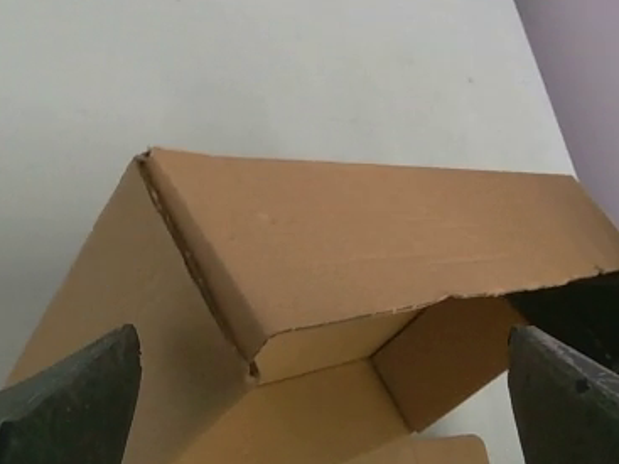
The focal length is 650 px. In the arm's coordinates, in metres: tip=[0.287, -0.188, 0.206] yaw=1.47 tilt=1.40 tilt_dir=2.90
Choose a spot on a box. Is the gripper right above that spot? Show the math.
Box: pixel (316, 307)
Spot straight below the gripper: (304, 336)
Offset right in the image ≈ 0.004 m
Offset up in the image ≈ 0.008 m
Image right, in the arm's axes = (cos(yaw), sin(yaw)) = (cos(1.47), sin(1.47)) = (0.101, 0.995)
Image up, in the arm's axes = (-sin(yaw), cos(yaw)) = (-0.995, 0.101)
Move = offset right · image right + offset up · image up = 0.004 · (0.101, 0.995) + 0.008 · (-0.995, 0.101) = (-0.008, 0.005) m
Target = tip + move = (0.287, -0.188) + (-0.008, 0.005) = (0.279, -0.183) m
Distance to move = √((-0.008)² + 0.005²) = 0.009 m
Lined up (within 0.02 m)? 0.009 < 0.02, so yes
